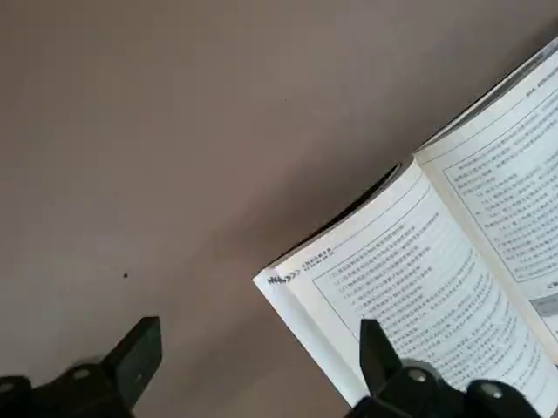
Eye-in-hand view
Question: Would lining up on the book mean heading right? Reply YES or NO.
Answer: YES

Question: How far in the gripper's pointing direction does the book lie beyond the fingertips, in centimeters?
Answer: 10.1

